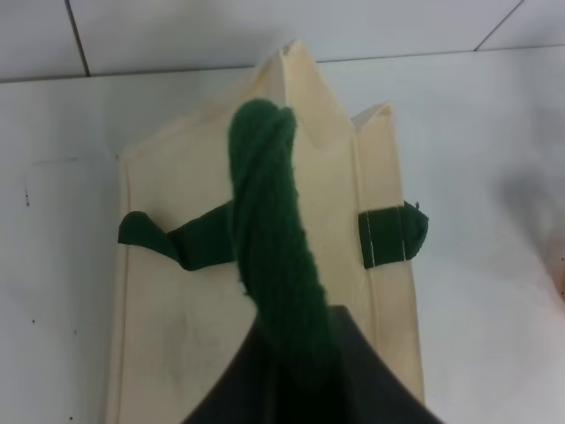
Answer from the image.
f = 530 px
Query: From the camera, how far is pixel x=98, y=325?
[A] 0.21 m [B] 0.44 m
Result: B
Query: Could you estimate how far pixel x=515, y=61 is from the camera?
[A] 3.66 m [B] 0.58 m [C] 1.08 m [D] 1.99 m
Result: B
Query: camera to pixel x=320, y=29 distance pls
[A] 0.47 m [B] 0.29 m
Result: A
Query: Could you tell me how far apart pixel x=98, y=325 and pixel x=515, y=61 really are?
[A] 0.31 m [B] 0.20 m [C] 0.50 m
Result: C
